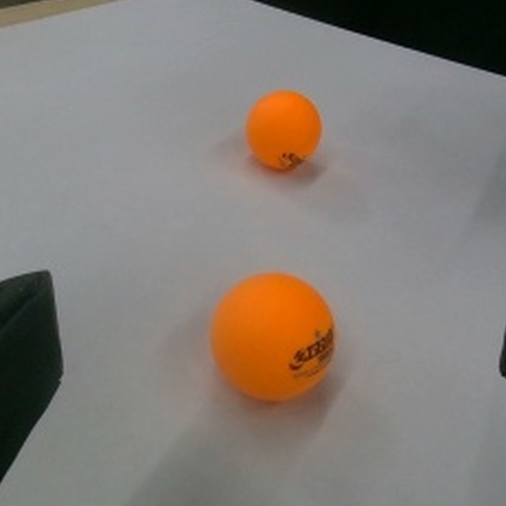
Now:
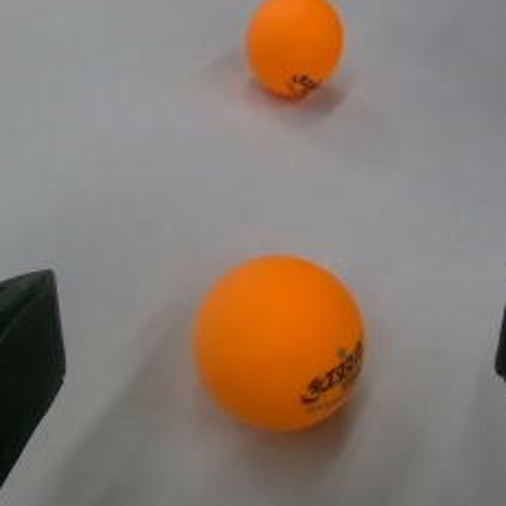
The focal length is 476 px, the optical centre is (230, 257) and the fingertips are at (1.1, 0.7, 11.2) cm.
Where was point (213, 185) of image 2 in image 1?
[219, 233]
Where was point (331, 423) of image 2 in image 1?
[313, 402]
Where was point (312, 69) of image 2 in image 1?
[298, 148]
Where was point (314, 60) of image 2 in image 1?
[299, 141]
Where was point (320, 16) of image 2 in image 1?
[304, 109]
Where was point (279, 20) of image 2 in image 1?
[272, 112]
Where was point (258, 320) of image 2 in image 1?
[257, 310]
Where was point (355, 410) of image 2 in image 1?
[332, 395]
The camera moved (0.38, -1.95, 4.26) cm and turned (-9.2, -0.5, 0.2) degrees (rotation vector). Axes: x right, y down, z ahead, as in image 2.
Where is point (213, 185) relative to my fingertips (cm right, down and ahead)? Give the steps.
Match in image 1: (219, 233)
Lens distortion: small
Without the rotation = (219, 233) rotated by (9.2, 0.5, -0.2) degrees = (223, 155)
Parallax in y = 155 − 185 = -30 px
Pixels from centre = 155 − 257 = -102 px
Depth = (focal length × move down − pixels from centre × move ahead) / parallax = (476 × (-1.95) − (-102) × 4.26) / (-30) = (-928.2 − (-434.52)) / (-30) = -493.68 / (-30) = 16.5 cm
Right of the camera = (x − centre x) × depth / focal length = (213 − 230) × 16.5 / 476 = -0.6 cm
Down from the camera = (y − centre y) × depth / focal length = (185 − 257) × 16.5 / 476 = -2.5 cm
Offset = (right, down, depth) − fingertips = (-0.6, -2.5, 16.5) − (1.1, 0.7, 11.2) = (-1.7, -3.2, 5.3) cm
Between the fingers? no
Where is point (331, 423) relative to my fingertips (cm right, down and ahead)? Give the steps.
Match in image 1: (313, 402)
Lens distortion: small
Without the rotation = (313, 402) rotated by (9.2, 0.5, -0.2) degrees = (315, 322)
Parallax in y = 322 − 423 = -101 px
Pixels from centre = 322 − 257 = 65 px
Depth = (focal length × move down − pixels from centre × move ahead) / parallax = (476 × (-1.95) − 65 × 4.26) / (-101) = (-928.2 − 276.9) / (-101) = -1205.1 / (-101) = 11.9 cm
Right of the camera = (x − centre x) × depth / focal length = (331 − 230) × 11.9 / 476 = 2.5 cm
Down from the camera = (y − centre y) × depth / focal length = (423 − 257) × 11.9 / 476 = 4.2 cm
Offset = (right, down, depth) − fingertips = (2.5, 4.2, 11.9) − (1.1, 0.7, 11.2) = (1.4, 3.5, 0.7) cm
Between the fingers? no
